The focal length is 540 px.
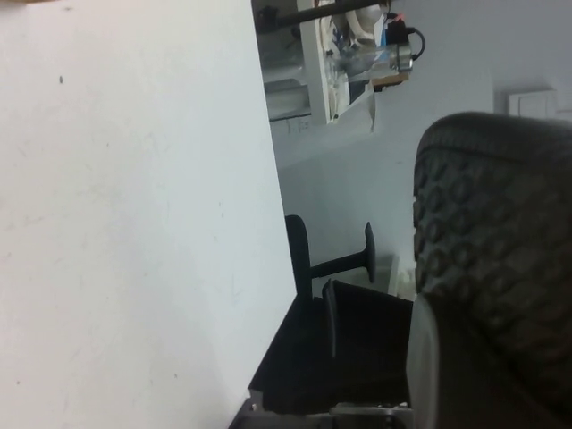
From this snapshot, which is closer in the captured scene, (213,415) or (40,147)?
(40,147)

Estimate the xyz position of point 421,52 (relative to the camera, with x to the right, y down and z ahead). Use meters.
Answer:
(0.570, -0.716, 2.244)

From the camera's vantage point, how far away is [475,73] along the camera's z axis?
2.26 metres

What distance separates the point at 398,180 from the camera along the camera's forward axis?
8.073 feet

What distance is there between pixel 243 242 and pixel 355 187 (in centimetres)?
198.3

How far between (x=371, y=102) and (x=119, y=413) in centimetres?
217.5

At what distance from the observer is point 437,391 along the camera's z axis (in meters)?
0.07

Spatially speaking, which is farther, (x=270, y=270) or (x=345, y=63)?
(x=345, y=63)

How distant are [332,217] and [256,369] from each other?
2.01 metres

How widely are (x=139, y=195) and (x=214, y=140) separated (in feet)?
0.48

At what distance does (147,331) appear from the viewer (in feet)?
1.26

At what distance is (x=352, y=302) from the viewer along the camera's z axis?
1.33m

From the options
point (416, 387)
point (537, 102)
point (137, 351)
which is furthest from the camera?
point (537, 102)

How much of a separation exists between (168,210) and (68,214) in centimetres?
11.5

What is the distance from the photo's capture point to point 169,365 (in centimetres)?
41.2

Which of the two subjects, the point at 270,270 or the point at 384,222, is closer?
the point at 270,270

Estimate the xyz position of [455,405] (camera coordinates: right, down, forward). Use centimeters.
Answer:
(2.2, 2.3, 6.9)

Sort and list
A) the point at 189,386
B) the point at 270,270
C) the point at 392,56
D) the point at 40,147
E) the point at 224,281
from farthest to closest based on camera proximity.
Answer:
the point at 392,56 → the point at 270,270 → the point at 224,281 → the point at 189,386 → the point at 40,147

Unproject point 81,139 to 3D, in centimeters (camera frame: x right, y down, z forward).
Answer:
(-12.1, -5.2, 33.0)

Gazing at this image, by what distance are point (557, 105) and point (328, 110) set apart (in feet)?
5.13

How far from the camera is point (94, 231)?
1.102ft

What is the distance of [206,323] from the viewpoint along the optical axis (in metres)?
0.47

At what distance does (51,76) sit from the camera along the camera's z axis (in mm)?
308
